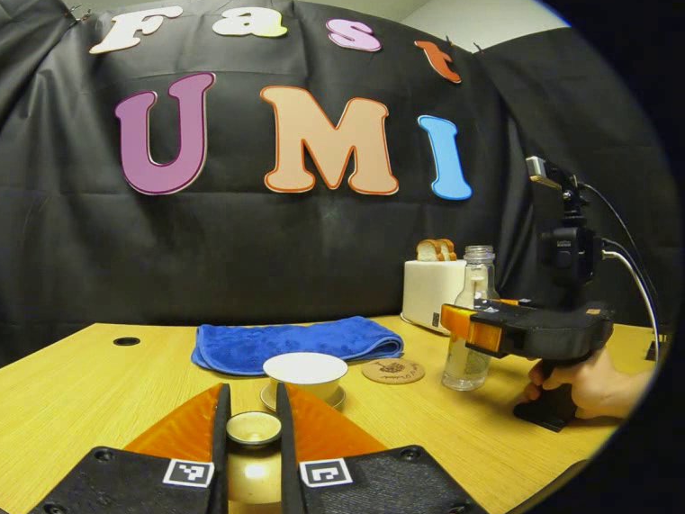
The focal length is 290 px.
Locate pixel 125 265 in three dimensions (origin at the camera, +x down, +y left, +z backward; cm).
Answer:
(1.9, 46.9, -50.0)

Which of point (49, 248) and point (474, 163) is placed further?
point (474, 163)

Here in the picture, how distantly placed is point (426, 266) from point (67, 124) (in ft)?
3.162

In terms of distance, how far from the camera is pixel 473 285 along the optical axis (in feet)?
1.025

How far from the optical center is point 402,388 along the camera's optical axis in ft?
1.060

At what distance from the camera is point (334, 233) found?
662 mm

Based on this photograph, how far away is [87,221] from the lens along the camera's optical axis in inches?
18.15

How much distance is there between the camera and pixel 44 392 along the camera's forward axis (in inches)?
6.07

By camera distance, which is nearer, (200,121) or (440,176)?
(200,121)

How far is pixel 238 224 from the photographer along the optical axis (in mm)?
587

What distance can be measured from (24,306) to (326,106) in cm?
95.2

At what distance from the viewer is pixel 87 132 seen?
1.450ft

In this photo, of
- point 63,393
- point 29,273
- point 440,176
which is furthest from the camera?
point 440,176

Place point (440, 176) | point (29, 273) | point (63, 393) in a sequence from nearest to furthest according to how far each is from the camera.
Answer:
point (63, 393), point (29, 273), point (440, 176)

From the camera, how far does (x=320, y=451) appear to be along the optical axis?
8.3 centimetres

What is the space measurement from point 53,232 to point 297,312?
25.12 inches

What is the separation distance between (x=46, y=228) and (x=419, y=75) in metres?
1.228

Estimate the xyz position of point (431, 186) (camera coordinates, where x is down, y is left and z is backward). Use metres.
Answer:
(-0.214, -0.258, -0.759)

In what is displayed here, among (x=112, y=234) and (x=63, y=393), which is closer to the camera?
(x=63, y=393)

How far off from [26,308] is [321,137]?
2.854ft

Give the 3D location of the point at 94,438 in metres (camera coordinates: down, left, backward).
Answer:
(0.183, 0.190, -0.127)

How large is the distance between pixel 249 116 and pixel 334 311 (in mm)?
564

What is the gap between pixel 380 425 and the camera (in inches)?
9.34
